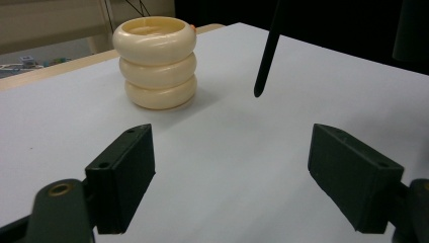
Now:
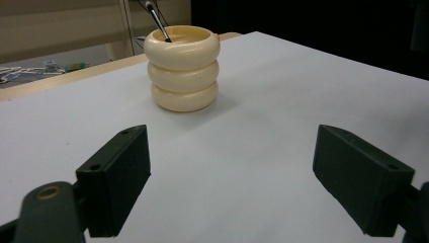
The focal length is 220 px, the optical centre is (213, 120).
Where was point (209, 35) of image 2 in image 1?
[184, 27]
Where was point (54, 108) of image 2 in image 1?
[18, 109]
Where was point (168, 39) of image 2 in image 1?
[139, 32]
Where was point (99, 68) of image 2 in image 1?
[73, 64]
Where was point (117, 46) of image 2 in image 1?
[99, 39]
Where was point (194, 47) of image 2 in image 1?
[167, 39]
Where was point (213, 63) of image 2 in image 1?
[190, 56]
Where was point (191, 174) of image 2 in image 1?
[167, 177]
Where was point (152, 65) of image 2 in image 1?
[123, 60]
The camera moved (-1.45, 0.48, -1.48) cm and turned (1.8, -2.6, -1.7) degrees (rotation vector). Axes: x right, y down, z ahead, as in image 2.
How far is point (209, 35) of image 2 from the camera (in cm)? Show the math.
Same point in image 1: (184, 27)
Lens distortion: small
Without the rotation = (184, 27) rotated by (-1.8, 2.6, 1.7) degrees = (197, 35)
Parallax in x = 197 - 209 = -12 px
Pixels from centre = 197 - 213 = -16 px
Depth = (focal length · move right - pixels from centre · move ahead) / parallax = (220 · (-1.45) - (-16) · (-1.48)) / (-12) = (-319 - 23.68) / (-12) = -342.68 / (-12) = 28.6 cm
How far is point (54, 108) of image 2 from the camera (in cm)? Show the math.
Same point in image 1: (18, 109)
Lens distortion: small
Without the rotation = (18, 109) rotated by (-1.8, 2.6, 1.7) degrees = (36, 111)
Parallax in x = 36 - 54 = -18 px
Pixels from centre = 36 - 213 = -177 px
Depth = (focal length · move right - pixels from centre · move ahead) / parallax = (220 · (-1.45) - (-177) · (-1.48)) / (-18) = (-319 - 261.96) / (-18) = -580.96 / (-18) = 32.3 cm
